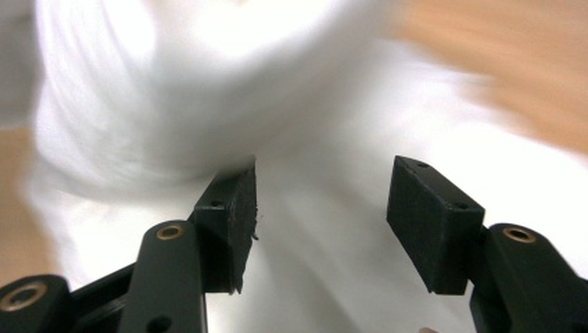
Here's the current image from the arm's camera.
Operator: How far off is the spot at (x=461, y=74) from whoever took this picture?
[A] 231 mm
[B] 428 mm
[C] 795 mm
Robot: A
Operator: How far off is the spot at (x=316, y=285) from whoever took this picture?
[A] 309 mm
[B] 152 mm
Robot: B
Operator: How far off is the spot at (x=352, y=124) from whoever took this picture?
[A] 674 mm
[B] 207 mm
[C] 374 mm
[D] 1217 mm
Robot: B
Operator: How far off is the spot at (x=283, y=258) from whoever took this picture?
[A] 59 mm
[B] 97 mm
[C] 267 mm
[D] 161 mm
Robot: D
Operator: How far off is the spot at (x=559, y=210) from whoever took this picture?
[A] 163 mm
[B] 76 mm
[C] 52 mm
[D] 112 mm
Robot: A
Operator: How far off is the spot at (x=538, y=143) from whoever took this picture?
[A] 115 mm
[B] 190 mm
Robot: B
